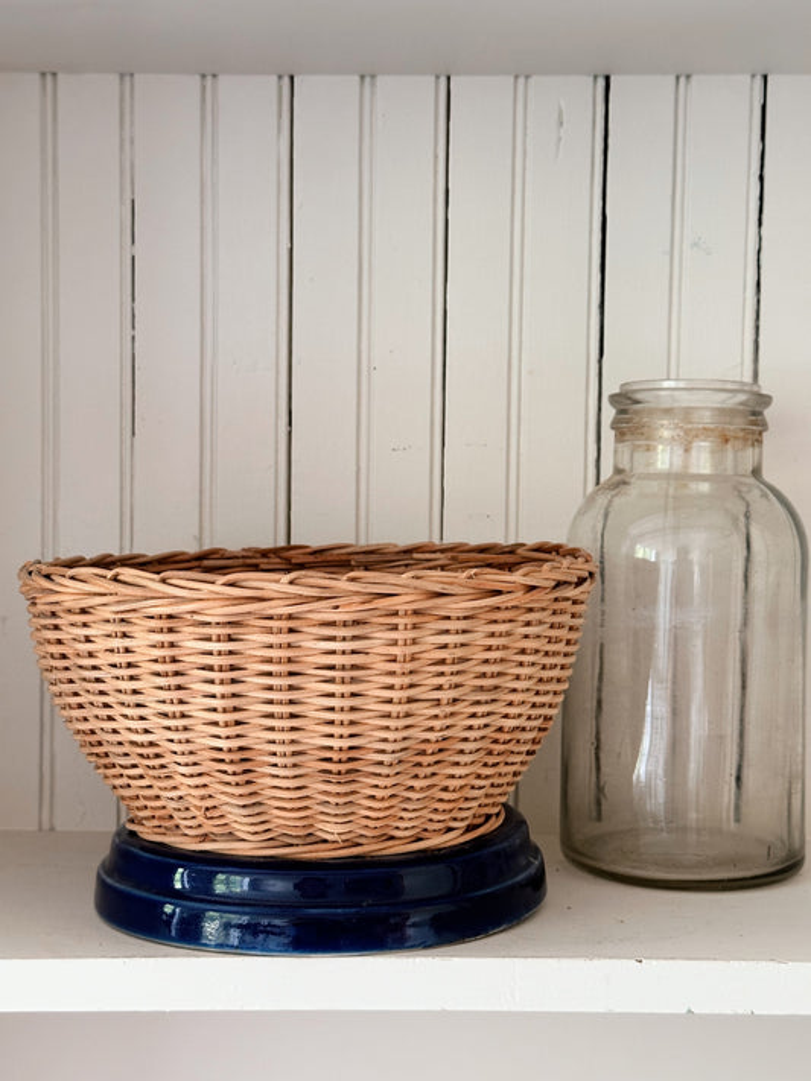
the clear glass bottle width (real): 11.1cm
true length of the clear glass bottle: 25.2cm
